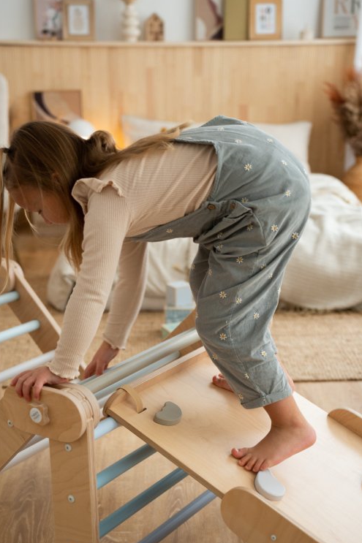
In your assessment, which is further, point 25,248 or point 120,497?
point 25,248

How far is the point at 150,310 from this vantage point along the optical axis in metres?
2.73

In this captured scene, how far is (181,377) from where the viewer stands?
4.66ft

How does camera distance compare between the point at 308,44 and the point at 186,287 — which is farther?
the point at 308,44

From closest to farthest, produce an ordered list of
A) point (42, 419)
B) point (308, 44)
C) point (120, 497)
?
point (42, 419), point (120, 497), point (308, 44)

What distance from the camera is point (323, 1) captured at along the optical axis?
385cm

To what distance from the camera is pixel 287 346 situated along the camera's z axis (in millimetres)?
2354

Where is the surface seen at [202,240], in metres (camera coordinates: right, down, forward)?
(0.04, -0.06, 1.25)

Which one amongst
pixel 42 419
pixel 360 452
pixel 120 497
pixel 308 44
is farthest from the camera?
pixel 308 44

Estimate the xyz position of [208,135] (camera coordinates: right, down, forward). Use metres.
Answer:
(0.05, -0.26, 1.22)

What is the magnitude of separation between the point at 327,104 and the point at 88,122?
1.51 m

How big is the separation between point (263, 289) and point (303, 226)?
154mm

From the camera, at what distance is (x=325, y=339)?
2420 millimetres

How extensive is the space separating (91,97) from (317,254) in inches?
77.3

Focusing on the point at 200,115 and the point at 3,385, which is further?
the point at 200,115

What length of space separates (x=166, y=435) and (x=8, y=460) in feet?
0.97

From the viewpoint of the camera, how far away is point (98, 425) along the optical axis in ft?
3.88

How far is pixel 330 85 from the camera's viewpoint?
378 cm

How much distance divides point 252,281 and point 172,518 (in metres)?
0.52

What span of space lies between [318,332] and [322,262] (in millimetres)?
315

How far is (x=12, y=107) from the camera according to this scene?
3864 mm

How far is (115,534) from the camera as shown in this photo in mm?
1412

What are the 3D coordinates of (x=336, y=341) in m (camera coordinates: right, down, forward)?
(0.59, 0.27, 2.40)
